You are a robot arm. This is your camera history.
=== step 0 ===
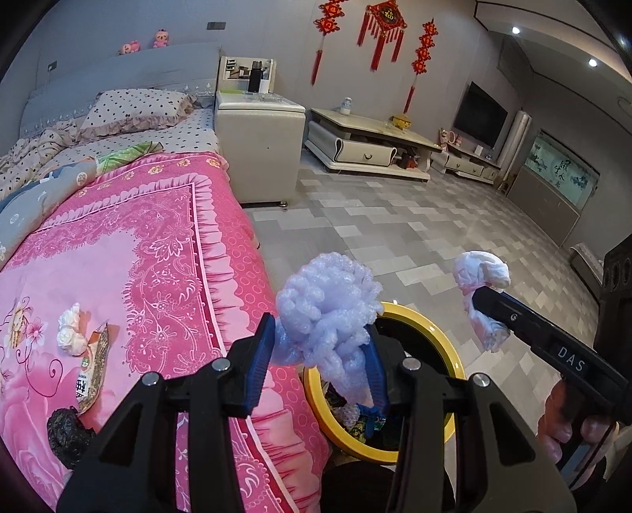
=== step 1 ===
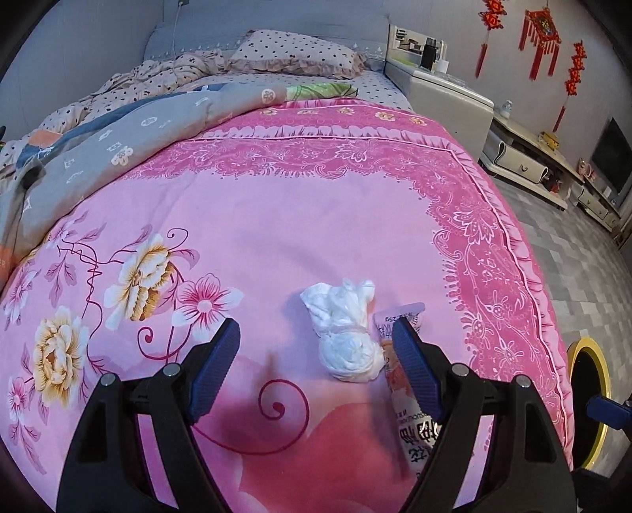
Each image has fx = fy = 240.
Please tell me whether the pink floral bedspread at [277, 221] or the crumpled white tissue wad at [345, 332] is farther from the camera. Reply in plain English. Between the pink floral bedspread at [277, 221] and the crumpled white tissue wad at [345, 332], the more distant from the lens is the pink floral bedspread.
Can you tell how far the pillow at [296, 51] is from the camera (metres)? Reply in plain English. The camera is separated from the pillow at [296, 51] by 1.01 metres.
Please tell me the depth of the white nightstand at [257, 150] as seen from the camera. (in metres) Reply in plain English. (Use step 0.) The z-distance from the camera to the white nightstand at [257, 150] is 1.11 metres.
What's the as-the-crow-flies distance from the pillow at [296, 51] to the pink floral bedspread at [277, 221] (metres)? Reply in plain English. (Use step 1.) The pillow at [296, 51] and the pink floral bedspread at [277, 221] sit about 1.36 metres from each other.
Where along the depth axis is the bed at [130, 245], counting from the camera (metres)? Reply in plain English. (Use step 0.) Along the camera's viewing axis, the bed at [130, 245] is 0.33 metres out.
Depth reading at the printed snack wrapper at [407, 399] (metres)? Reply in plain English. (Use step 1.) Judging by eye, the printed snack wrapper at [407, 399] is 0.13 metres from the camera.
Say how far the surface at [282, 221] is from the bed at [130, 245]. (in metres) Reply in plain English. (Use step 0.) distance from the surface at [282, 221] to the bed at [130, 245] is roughly 1.02 metres
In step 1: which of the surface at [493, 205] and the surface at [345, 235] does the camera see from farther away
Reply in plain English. Of the surface at [493, 205] and the surface at [345, 235], the one farther from the camera is the surface at [493, 205].
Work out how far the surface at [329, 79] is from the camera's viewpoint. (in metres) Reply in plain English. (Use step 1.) From the lens, the surface at [329, 79] is about 1.01 metres away.
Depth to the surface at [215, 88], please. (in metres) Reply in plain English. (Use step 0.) Relative to the camera, the surface at [215, 88] sits at a depth of 1.40 metres.
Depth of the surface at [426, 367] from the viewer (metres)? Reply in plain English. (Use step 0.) Seen from the camera, the surface at [426, 367] lies at a depth of 0.07 metres.
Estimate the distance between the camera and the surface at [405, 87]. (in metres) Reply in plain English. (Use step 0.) The distance between the lens and the surface at [405, 87] is 2.22 metres.
